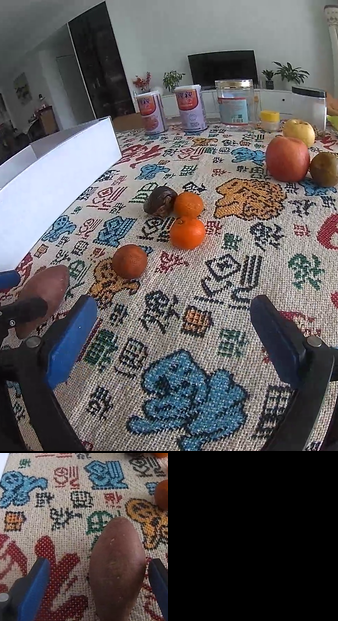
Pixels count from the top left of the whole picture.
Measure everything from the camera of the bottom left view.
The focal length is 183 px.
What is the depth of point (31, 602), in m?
0.078
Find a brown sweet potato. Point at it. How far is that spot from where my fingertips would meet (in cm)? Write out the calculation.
Where the fingertips would meet: at (97, 561), depth ≈ 13.1 cm
Brown sweet potato: at (116, 578), depth ≈ 10.5 cm
Ahead = object depth - fingertip depth = 10.5 - 13.1 = -2.6 cm
Right of the fingertips ≈ 1.2 cm
Down from the fingertips ≈ 0.4 cm
Total distance = √(ahead² + right² + down²) = √((-2.6)² + 1.2² + 0.4²) = 2.9 cm
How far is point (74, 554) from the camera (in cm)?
14.8
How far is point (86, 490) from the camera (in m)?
0.191
